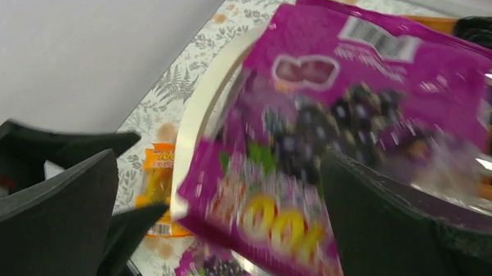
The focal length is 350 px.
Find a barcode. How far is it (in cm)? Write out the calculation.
Pixel: (395, 47)
Edge pixels: (343, 28), (415, 53)
Span in pixels = √((415 - 343)² + (53 - 28)²) = 76 px
Physical span ≈ 4.2 cm
Distance from the camera = focal length · physical span / span in pixels = 350 · 4.2 / 76 = 19.3 cm
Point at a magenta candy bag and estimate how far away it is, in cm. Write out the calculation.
Pixel: (362, 86)
Edge pixels: (274, 273), (409, 20)
Span in pixels = √((409 - 274)² + (273 - 20)²) = 287 px
Physical span ≈ 16.4 cm
Distance from the camera = focal length · physical span / span in pixels = 350 · 16.4 / 287 = 20.0 cm
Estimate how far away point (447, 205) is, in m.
0.09
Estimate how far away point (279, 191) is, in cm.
17.4
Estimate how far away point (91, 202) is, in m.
0.12
